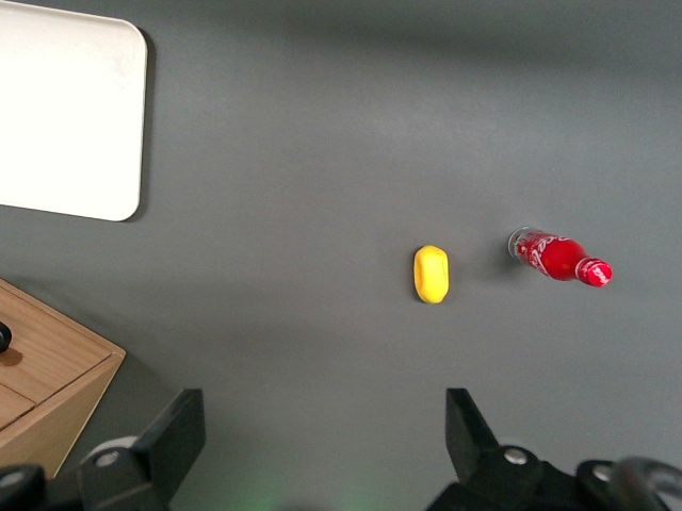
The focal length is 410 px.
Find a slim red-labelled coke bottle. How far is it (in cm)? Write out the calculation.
Location: (557, 256)
Edges: (553, 278), (567, 238)
Span in the image = √((567 − 553)² + (278 − 238)²) = 42 px
True span ≈ 5.1 cm
Depth = focal length × true span / span in the image = 410 × 5.1 / 42 = 49.8 cm
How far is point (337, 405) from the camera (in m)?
0.642
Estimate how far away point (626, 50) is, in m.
0.544
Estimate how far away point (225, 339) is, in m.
0.622
